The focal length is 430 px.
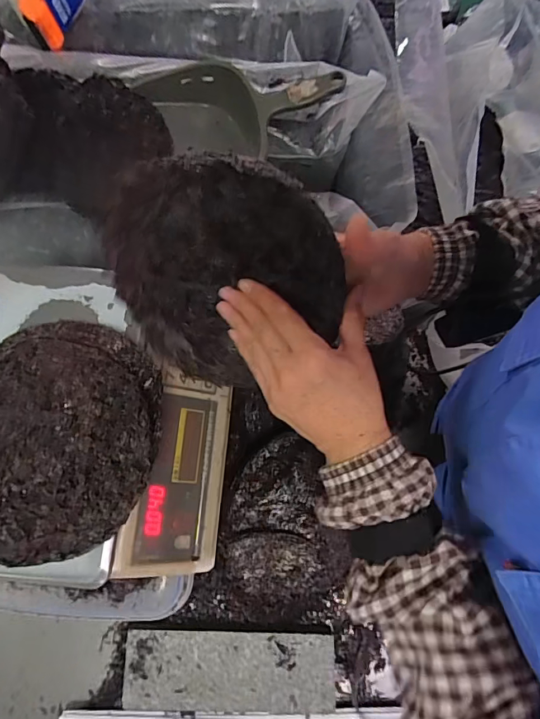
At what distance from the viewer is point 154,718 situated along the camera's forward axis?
0.592 metres

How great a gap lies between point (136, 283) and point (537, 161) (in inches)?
57.50

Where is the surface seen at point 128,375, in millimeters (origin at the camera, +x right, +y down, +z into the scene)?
(-134, 15, 404)

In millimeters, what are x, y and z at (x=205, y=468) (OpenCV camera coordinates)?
(-77, 129, 509)

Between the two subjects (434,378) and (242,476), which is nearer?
(242,476)

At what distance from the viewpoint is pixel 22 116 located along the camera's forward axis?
0.590m

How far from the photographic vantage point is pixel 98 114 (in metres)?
0.606

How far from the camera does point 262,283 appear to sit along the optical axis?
33.1cm

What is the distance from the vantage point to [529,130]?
1.308m

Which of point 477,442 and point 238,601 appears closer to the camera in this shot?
point 477,442

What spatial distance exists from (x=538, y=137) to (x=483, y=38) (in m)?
0.720

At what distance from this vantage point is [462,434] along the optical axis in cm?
33.5

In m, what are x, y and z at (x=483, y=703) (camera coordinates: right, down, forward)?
(0.124, 0.200, 0.248)

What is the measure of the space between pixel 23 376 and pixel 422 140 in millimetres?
620

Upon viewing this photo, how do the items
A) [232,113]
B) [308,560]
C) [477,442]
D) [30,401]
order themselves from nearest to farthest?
1. [477,442]
2. [30,401]
3. [308,560]
4. [232,113]

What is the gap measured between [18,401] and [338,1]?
2.421ft

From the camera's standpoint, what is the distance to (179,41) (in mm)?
729

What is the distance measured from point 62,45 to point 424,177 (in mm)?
627

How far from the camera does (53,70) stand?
2.095 ft

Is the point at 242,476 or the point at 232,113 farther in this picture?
the point at 232,113

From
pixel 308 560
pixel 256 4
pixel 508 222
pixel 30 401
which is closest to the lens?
pixel 508 222

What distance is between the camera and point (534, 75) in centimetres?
128.6

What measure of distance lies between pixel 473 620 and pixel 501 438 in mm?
114
